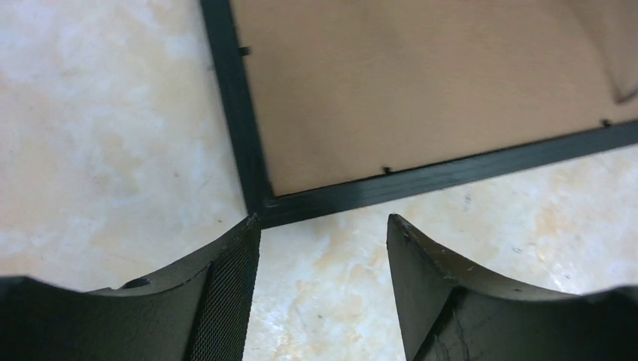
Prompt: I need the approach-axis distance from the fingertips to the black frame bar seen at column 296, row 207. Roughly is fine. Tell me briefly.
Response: About 3 cm.

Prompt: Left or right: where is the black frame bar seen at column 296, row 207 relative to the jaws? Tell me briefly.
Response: Left, as far as I can tell.

